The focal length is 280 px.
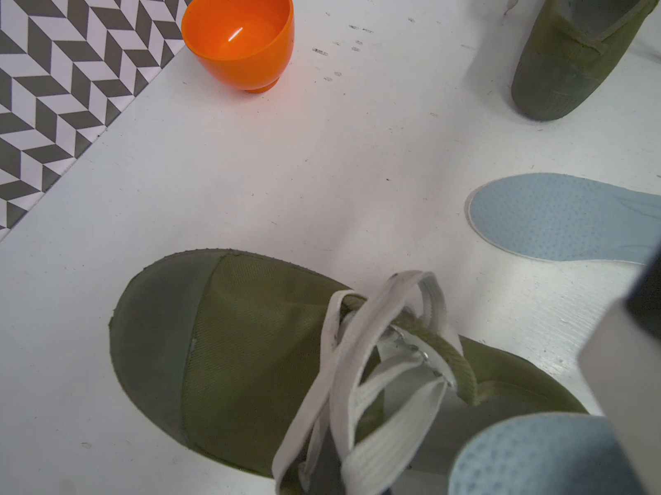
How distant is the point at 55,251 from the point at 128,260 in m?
0.09

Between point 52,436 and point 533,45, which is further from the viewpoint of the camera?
point 533,45

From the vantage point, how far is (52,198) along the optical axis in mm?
299

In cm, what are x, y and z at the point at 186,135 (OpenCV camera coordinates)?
(-16.1, -11.6, 30.9)

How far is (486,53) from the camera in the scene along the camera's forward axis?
305 mm

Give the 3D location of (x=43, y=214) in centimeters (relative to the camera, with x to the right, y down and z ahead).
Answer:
(-31.0, -3.4, 29.2)

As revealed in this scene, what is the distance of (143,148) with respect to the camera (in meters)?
0.31

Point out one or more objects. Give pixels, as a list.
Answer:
- shoe (248, 351)

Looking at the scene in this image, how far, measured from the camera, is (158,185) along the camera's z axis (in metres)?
0.29

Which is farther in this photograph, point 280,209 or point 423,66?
point 423,66

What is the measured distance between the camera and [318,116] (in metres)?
0.30

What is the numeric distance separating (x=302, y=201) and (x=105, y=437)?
0.818 feet

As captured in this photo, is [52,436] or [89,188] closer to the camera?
[52,436]

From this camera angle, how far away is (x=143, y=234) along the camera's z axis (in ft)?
0.90

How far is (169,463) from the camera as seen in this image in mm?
206

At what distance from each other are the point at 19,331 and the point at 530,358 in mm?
448

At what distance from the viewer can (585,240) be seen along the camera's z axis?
235mm

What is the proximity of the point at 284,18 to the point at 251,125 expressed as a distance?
4.28 inches
